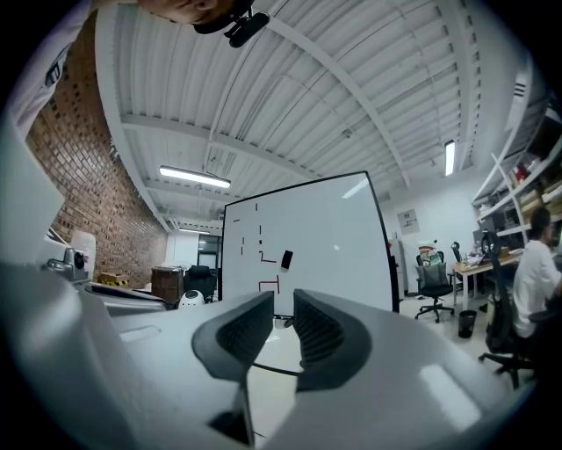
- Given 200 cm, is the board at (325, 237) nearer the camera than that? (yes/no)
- yes
